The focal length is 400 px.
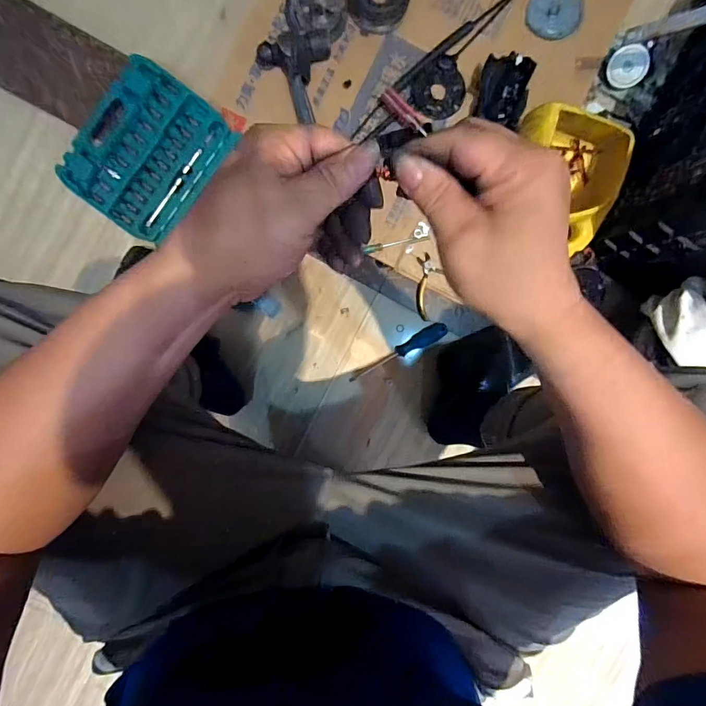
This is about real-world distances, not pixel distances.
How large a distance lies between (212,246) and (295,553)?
0.275m

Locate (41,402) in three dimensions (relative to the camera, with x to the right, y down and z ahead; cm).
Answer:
(-16.6, 2.7, 21.4)

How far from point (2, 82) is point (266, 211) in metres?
0.892

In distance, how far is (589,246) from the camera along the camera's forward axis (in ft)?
2.350

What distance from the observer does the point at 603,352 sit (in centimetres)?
21.6

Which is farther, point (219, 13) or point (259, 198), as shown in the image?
point (219, 13)

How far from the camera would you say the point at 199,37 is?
707 millimetres

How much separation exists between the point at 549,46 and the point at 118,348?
89.6 cm

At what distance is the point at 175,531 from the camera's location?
1.130 feet

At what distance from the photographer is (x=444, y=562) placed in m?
0.370

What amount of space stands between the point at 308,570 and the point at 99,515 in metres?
0.170

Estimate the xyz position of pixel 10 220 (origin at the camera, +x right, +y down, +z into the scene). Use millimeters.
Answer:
(-602, -232, 712)

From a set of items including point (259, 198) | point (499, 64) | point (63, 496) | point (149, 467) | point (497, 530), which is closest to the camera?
point (259, 198)

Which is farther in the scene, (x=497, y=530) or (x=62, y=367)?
(x=497, y=530)

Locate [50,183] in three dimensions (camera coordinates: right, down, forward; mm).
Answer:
(-521, -291, 698)

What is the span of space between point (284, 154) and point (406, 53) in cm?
69.3

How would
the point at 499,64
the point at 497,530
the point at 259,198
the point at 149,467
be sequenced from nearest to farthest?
the point at 259,198 → the point at 149,467 → the point at 497,530 → the point at 499,64

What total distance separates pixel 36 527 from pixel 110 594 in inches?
5.24

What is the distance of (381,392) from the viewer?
0.751 m

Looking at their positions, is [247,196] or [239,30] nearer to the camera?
[247,196]

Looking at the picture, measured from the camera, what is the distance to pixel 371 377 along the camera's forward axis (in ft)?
2.452

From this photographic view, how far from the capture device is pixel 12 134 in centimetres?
71.4

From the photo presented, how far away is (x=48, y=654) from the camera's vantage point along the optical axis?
736mm
